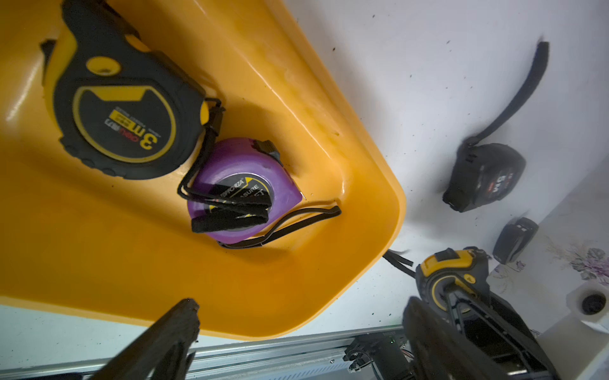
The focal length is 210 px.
To grab the black tape measure at pixel (127, 106), do I steer left or right? Answer: left
0.06 metres forward along the gripper axis — would that still leave it short of the black tape measure at pixel (127, 106)? Answer yes or no. Answer: No.
